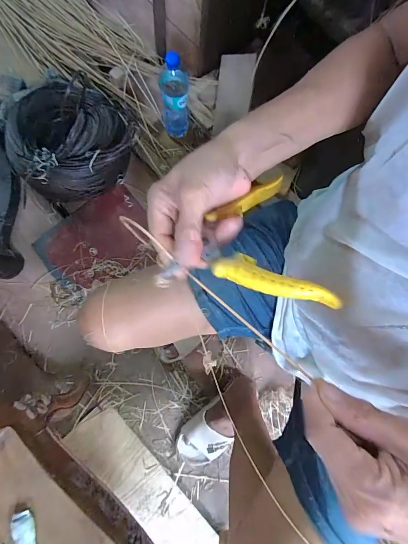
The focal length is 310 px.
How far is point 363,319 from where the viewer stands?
0.986 ft

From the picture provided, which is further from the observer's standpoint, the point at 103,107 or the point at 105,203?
the point at 105,203

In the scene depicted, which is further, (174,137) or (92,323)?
(174,137)

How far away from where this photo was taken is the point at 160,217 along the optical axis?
0.928 feet

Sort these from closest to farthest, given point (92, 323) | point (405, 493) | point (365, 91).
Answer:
1. point (405, 493)
2. point (365, 91)
3. point (92, 323)

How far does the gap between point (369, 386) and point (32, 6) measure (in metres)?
1.229

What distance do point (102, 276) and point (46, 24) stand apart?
0.735 meters

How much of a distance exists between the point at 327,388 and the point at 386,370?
0.321 ft

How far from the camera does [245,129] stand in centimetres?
27.8

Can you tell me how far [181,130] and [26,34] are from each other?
524 mm

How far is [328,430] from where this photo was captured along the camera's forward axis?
215 millimetres

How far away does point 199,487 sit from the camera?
32.21 inches

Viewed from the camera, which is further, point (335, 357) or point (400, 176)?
point (335, 357)

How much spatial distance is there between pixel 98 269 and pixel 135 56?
24.03 inches

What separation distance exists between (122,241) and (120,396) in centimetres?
41.2

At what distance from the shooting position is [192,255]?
0.274m

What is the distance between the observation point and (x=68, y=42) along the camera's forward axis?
83.6 cm

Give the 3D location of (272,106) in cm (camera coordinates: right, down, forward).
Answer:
(6.4, -15.8, 28.8)

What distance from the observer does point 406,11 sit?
268mm

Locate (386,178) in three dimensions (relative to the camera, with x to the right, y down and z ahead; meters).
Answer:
(0.154, -0.080, 0.260)

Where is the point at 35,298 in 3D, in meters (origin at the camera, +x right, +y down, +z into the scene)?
(-0.458, 0.067, 0.851)

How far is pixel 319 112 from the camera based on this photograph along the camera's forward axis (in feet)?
0.985

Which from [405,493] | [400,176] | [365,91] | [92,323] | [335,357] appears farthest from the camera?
[92,323]
